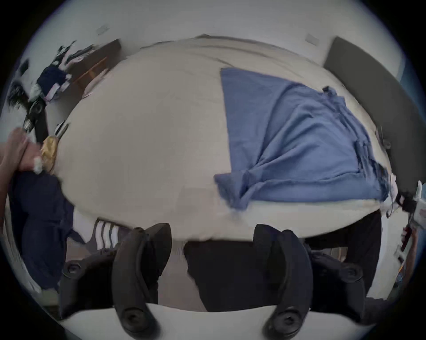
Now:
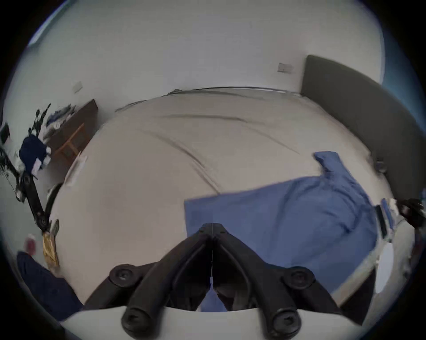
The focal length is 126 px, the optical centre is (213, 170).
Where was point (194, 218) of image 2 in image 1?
[225, 84]
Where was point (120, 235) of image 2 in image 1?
[147, 97]
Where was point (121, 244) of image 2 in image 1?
[146, 102]
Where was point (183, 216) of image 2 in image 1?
[216, 82]
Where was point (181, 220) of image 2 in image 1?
[213, 84]
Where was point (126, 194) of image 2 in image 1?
[159, 76]
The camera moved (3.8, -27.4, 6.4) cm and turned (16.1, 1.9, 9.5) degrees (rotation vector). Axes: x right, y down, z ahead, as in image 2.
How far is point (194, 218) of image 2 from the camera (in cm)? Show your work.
In image 1: (225, 84)
Lens distortion: too large to triangulate
Estimated depth ≈ 29.6 cm
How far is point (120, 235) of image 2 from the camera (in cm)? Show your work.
In image 1: (147, 97)
Lens distortion: too large to triangulate
Estimated depth ≈ 26.2 cm
